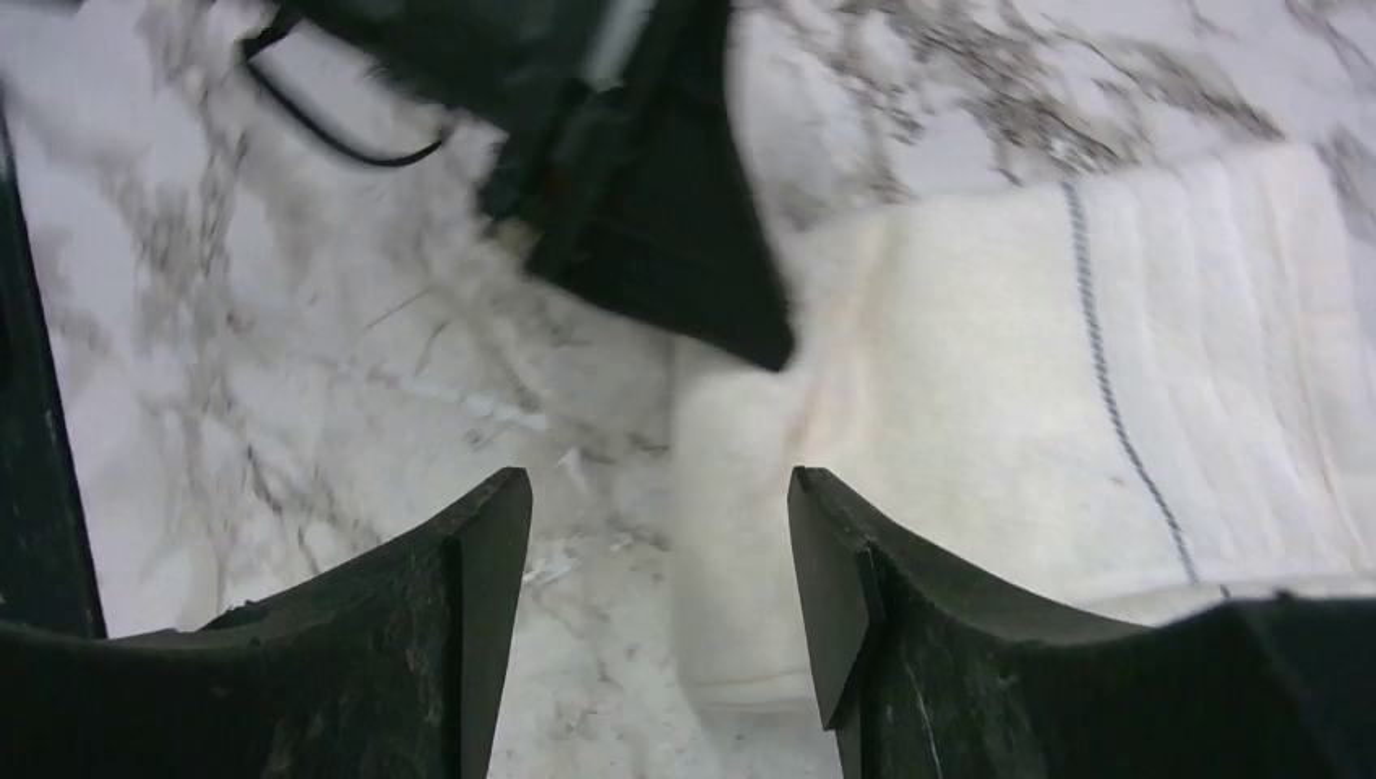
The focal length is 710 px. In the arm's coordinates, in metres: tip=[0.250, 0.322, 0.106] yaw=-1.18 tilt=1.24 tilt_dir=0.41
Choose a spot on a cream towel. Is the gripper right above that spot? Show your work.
Cream towel: at (1076, 380)
Going straight down, the gripper lands at: (682, 540)
Gap right in the image ~ 0.129 m
Gap up in the image ~ 0.048 m
Image right, in the arm's axes = (cos(yaw), sin(yaw)) = (cos(-1.18), sin(-1.18)) = (0.381, -0.925)
Image up, in the arm's axes = (-sin(yaw), cos(yaw)) = (0.925, 0.381)
Move = gap right * image right + gap up * image up = 0.129 * (0.381, -0.925) + 0.048 * (0.925, 0.381) = (0.094, -0.101) m
Target = tip + move = (0.250, 0.322) + (0.094, -0.101) = (0.344, 0.221) m
Distance to move = sqrt(0.094**2 + (-0.101)**2) = 0.138 m
Lined up (within 0.02 m)? 0.138 >= 0.02, so no
